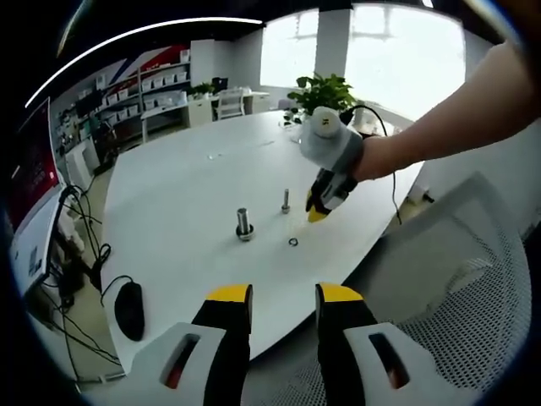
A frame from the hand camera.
(1) As seen in the photo, which lies farther from the camera: the point at <151, 131> or the point at <374, 83>?
Solution: the point at <151, 131>
(2) As seen in the photo, which lies farther from the camera: the point at <255, 53> or the point at <261, 175>?
Solution: the point at <255, 53>
(3) Please compute the straight-line distance between the point at <374, 83> and the point at <251, 248>. In inches, please. No need to be exact. Don't use digits.
Solution: one hundred nine inches
(4) How far does the camera sit from the point at <251, 248> in inches? No need to be exact. Don't use digits.
Solution: thirteen inches
(5) So how far away from us is the point at <224, 271> in this picture in inches? No need to be exact. Don't use digits.
Solution: twelve inches
(6) Say the depth of the point at <308, 268>. In inches, please. No need to be exact. Don't use digits.
Solution: twelve inches
